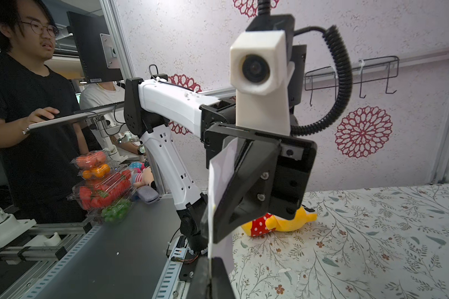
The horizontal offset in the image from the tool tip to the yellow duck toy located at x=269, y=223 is 15.3cm to the right.
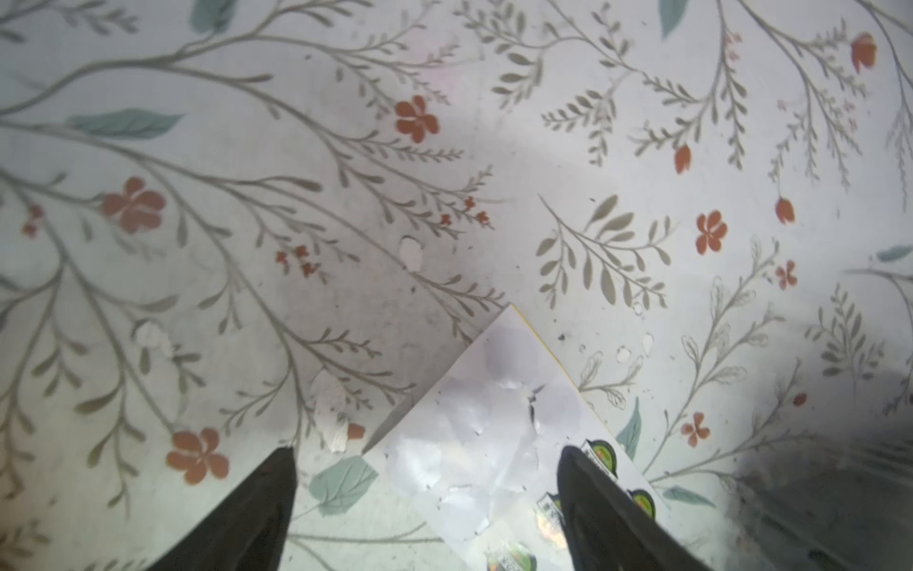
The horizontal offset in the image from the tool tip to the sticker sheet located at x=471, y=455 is 1.4cm to the right.
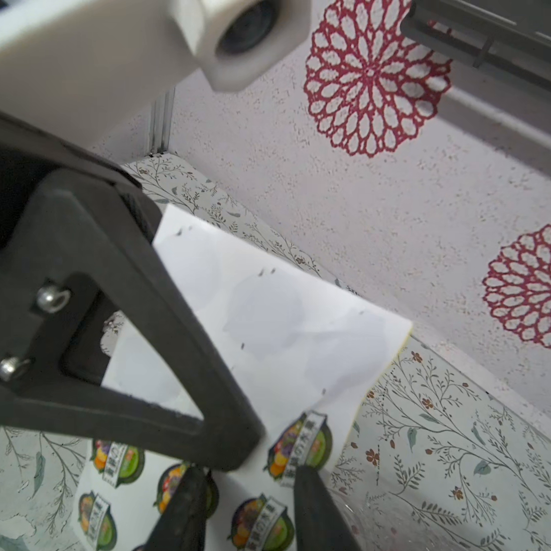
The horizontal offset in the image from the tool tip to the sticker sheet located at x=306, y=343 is 1.4cm to the right.
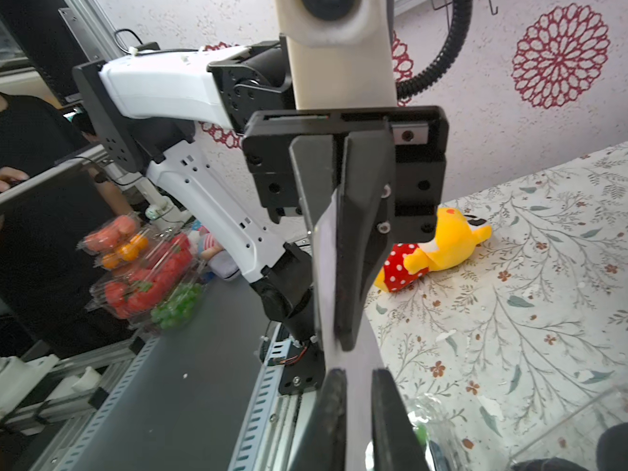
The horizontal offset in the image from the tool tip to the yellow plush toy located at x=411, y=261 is 7.7cm to the right.
